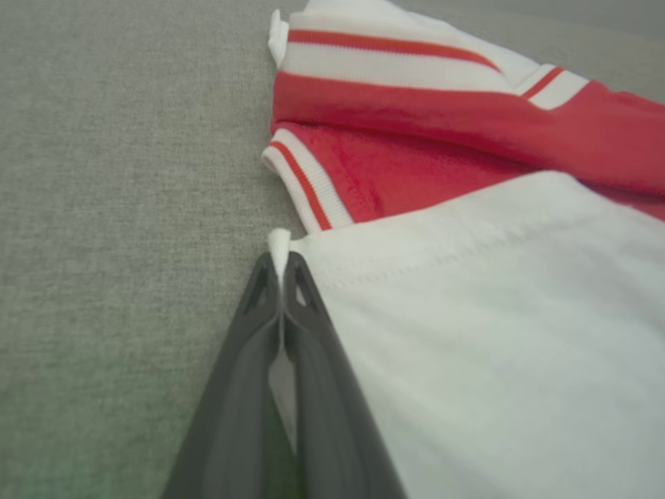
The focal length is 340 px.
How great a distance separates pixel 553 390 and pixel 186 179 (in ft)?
0.41

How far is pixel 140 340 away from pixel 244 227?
1.73 inches

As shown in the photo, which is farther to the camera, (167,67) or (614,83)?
(614,83)

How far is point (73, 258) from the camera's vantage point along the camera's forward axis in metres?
0.09

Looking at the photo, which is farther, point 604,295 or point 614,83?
point 614,83

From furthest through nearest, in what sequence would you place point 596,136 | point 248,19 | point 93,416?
point 248,19 > point 596,136 > point 93,416

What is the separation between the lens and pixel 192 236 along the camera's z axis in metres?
0.10

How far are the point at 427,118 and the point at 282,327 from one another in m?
0.08

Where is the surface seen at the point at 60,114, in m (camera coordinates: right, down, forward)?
(-0.104, -0.052, 0.113)

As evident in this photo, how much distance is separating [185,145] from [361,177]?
0.07m

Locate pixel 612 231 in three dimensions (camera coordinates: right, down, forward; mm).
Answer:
(91, -6, 119)

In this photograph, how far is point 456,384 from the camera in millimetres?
90

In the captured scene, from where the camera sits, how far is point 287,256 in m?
0.10

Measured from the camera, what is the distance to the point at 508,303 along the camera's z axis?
0.10 m

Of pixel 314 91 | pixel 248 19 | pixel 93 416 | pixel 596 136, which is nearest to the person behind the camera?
pixel 93 416

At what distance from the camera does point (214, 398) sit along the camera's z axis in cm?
5.9

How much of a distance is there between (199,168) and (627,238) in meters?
0.14

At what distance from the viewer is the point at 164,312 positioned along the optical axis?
87 mm

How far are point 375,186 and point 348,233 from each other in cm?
2.1

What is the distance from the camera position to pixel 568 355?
0.328 ft

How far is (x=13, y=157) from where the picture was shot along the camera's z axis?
99mm

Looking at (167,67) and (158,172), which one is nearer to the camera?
(158,172)

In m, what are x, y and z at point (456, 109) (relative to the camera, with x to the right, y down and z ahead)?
(0.039, -0.044, 0.111)
